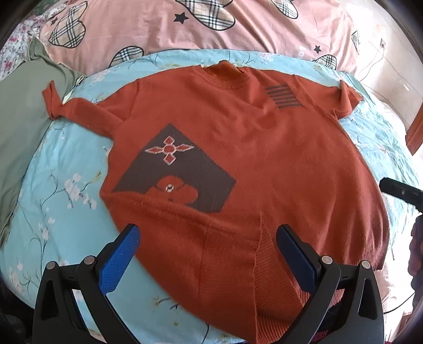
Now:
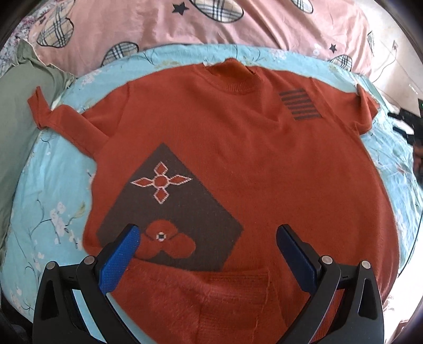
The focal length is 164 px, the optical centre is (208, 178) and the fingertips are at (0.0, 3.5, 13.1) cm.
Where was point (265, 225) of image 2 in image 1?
[254, 180]
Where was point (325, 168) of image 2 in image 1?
[305, 143]
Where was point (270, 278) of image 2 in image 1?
[262, 219]
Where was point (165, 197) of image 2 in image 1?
[173, 160]
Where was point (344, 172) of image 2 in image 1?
[323, 147]
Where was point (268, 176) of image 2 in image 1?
[255, 146]
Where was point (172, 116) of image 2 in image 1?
[176, 104]
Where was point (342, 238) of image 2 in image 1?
[325, 193]
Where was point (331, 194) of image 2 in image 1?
[311, 161]
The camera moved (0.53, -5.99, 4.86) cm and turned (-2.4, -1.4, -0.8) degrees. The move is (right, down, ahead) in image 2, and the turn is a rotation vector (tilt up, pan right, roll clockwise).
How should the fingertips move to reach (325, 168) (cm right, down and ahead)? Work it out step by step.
In image 1: (305, 143)
Lens distortion: too large to triangulate
Depth by eye ≈ 20.5 cm
Right of the camera ≈ 18.0 cm
Down from the camera ≈ -1.4 cm
Offset = (right, down, depth) - fingertips = (18.0, -1.4, 20.5) - (0.0, 3.5, 13.1) = (18.0, -4.9, 7.4) cm
Between the fingers? no
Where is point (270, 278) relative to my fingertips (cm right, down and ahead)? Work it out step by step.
In image 1: (262, 219)
Lens distortion: too large to triangulate
Depth by eye ≈ 14.0 cm
Right of the camera ≈ 6.5 cm
Down from the camera ≈ 10.5 cm
Offset = (right, down, depth) - fingertips = (6.5, 10.5, 14.0) - (0.0, 3.5, 13.1) = (6.5, 7.0, 0.9) cm
Between the fingers? no
